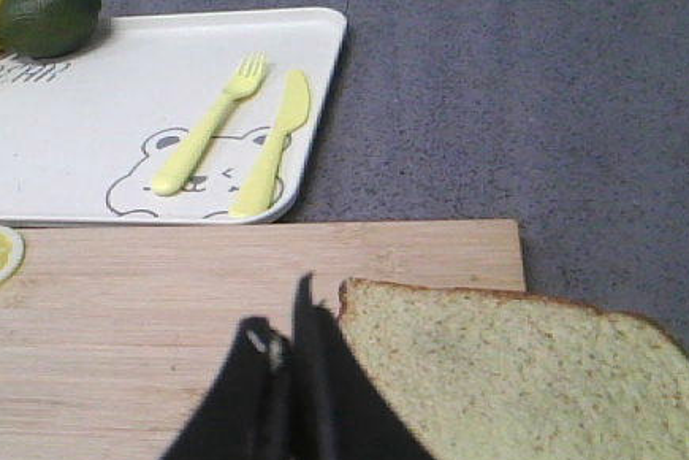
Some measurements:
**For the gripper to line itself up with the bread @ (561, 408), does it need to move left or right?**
Right

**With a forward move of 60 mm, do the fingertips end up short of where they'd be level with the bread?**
Yes

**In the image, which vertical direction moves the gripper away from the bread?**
Up

